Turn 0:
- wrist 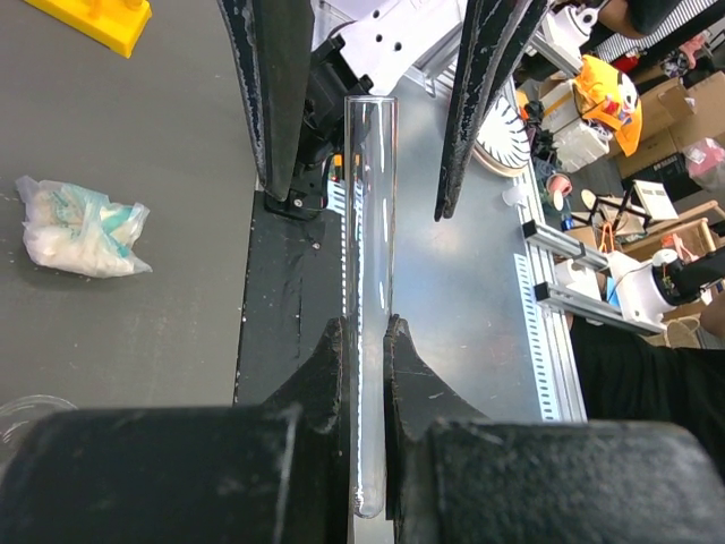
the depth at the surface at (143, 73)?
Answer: 46.3 cm.
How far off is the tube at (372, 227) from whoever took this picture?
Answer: 13.6 cm.
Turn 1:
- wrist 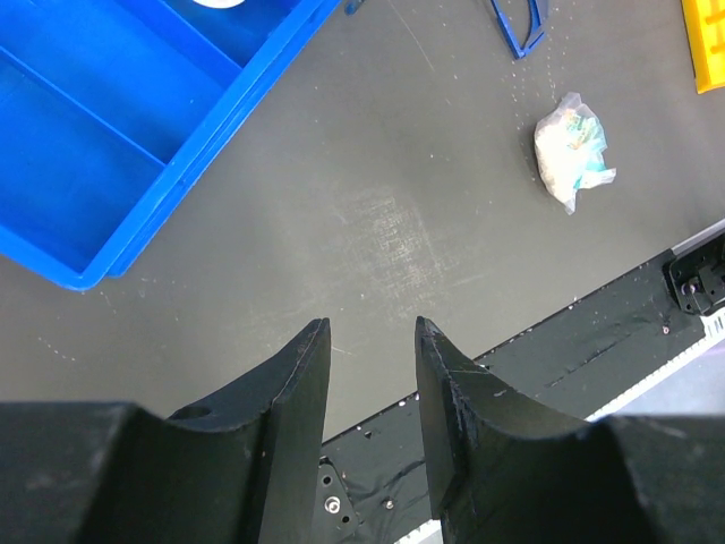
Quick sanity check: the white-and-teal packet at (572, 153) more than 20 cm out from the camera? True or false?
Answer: True.
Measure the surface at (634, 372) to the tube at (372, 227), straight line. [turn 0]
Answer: 98.3 cm.
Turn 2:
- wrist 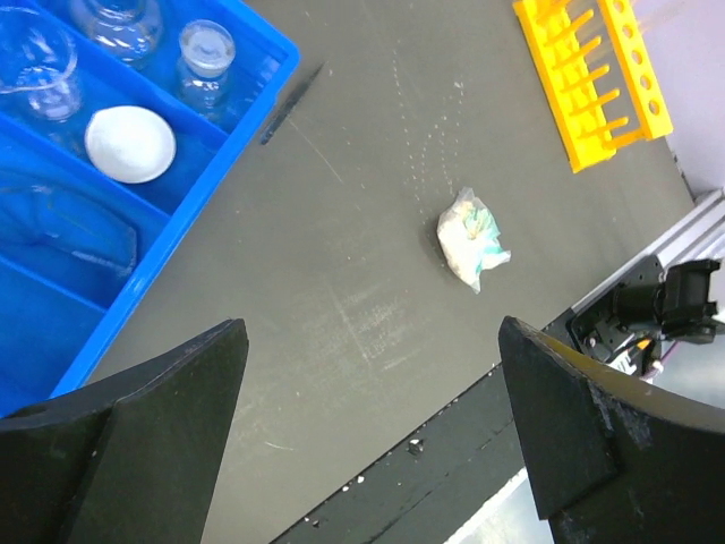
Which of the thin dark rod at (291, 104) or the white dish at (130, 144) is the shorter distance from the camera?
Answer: The white dish.
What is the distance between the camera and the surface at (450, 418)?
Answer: 48.0 cm.
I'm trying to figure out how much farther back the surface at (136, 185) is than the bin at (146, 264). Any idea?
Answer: 7.6 cm.
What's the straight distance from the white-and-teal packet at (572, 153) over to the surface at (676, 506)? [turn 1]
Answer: 43.0 cm.
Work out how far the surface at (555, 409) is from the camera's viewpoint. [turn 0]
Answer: 68.6 cm.
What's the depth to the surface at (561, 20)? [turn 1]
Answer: 44.3 cm.
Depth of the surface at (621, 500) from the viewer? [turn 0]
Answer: 2.9 cm.
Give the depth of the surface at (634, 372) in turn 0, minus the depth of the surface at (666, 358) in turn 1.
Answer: 42.8 cm.
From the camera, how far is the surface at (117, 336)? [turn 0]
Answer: 36.3 cm.
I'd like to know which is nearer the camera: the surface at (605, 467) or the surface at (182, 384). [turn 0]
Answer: The surface at (605, 467).
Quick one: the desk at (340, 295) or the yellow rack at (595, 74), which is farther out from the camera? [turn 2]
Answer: The yellow rack.
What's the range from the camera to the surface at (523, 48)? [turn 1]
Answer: 42.6 cm.
